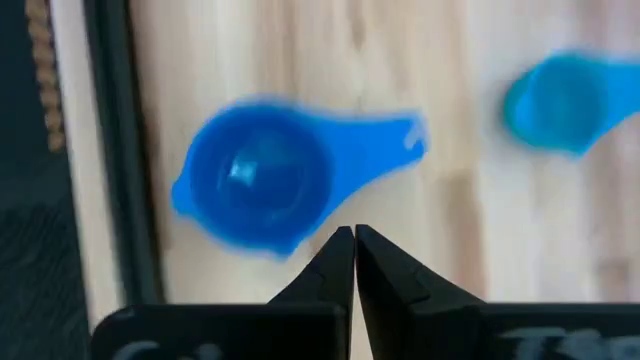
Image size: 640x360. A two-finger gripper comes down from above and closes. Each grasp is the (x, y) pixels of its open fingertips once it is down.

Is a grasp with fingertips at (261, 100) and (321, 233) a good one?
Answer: Yes

